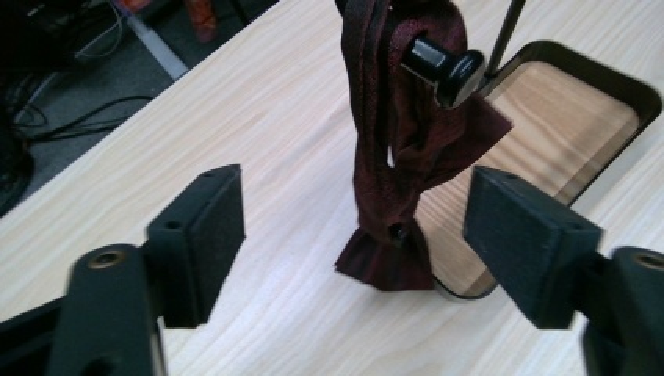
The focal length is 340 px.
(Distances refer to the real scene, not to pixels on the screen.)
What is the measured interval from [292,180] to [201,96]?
0.149 meters

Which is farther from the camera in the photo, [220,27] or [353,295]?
[220,27]

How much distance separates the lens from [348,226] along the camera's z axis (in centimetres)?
26.1

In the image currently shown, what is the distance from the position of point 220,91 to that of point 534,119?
0.288 metres

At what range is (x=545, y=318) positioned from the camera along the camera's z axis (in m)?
0.077

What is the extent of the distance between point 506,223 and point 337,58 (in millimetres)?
284

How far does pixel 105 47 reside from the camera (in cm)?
144.0

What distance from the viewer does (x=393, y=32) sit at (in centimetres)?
7.9

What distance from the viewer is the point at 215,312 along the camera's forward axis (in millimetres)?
253

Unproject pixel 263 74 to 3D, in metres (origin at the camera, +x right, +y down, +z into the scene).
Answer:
(-0.070, -0.116, 0.345)

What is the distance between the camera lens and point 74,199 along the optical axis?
32.5 cm

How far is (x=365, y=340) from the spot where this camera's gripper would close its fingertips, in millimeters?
152

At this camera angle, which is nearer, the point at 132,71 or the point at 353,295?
the point at 353,295

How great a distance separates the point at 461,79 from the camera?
0.071 metres

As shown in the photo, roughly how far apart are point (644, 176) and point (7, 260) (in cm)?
52.4

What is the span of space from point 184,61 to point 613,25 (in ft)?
4.396

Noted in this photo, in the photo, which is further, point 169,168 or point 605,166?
point 169,168

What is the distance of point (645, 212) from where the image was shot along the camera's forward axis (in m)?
0.225

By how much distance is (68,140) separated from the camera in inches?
49.68

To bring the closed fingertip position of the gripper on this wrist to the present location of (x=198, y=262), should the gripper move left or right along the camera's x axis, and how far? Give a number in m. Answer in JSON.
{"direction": "left", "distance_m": 0.039}

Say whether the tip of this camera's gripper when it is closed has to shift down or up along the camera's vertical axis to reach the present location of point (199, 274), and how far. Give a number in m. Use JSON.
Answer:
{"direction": "down", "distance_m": 0.017}

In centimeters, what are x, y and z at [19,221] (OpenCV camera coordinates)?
(-30.1, 3.2, 32.5)

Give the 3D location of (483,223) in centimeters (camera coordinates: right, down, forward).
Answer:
(4.4, 1.0, 9.9)

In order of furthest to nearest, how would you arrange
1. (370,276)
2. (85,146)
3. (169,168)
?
(85,146)
(169,168)
(370,276)

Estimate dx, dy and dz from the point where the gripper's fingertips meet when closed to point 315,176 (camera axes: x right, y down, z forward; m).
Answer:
(-0.024, -0.012, 0.173)

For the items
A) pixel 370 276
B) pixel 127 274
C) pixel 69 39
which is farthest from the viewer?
pixel 69 39

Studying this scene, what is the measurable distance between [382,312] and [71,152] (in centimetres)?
142.6
